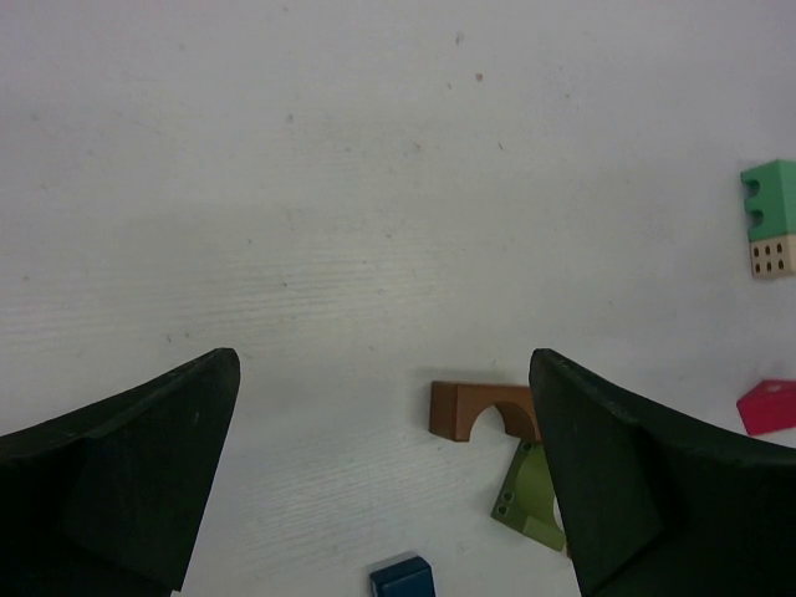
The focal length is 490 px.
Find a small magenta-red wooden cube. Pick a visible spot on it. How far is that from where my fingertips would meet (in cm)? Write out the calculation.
Where the fingertips would meet: at (379, 382), depth ~ 14.8 cm
Small magenta-red wooden cube: at (766, 409), depth ~ 36.6 cm
Forward = object depth - fingertip depth = 36.6 - 14.8 = 21.8 cm
Right of the fingertips ~ 28.4 cm
Down from the fingertips ~ 5.8 cm
Distance = sqrt(forward**2 + right**2 + down**2) = sqrt(21.8**2 + 28.4**2 + 5.8**2) = 36.3 cm
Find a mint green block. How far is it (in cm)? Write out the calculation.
Position in the image: (769, 180)
Edges: (767, 163), (776, 236)
Apparent size = sqrt((776 - 767)**2 + (236 - 163)**2) = 74 px
Actual size ~ 5.9 cm
Distance from the camera = focal length * actual size / apparent size = 490 * 5.9 / 74 = 39.1 cm
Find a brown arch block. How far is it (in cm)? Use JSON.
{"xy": [457, 403], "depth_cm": 24.9}
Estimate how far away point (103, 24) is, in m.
0.232
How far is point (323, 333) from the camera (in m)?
0.256
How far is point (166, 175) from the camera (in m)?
0.235
